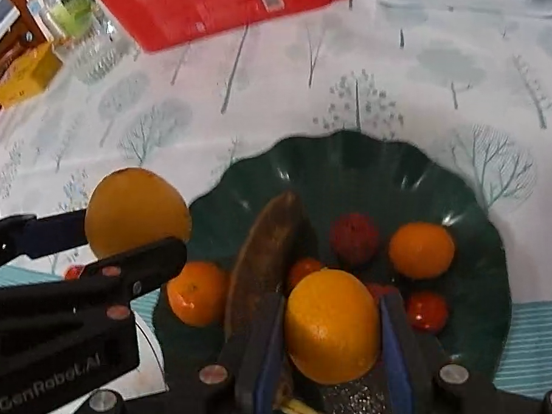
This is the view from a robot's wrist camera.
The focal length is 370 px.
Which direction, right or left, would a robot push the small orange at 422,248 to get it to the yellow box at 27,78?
Left.

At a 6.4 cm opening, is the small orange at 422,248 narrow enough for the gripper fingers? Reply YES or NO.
YES.

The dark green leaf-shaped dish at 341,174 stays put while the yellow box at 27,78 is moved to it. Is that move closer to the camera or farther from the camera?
Closer.

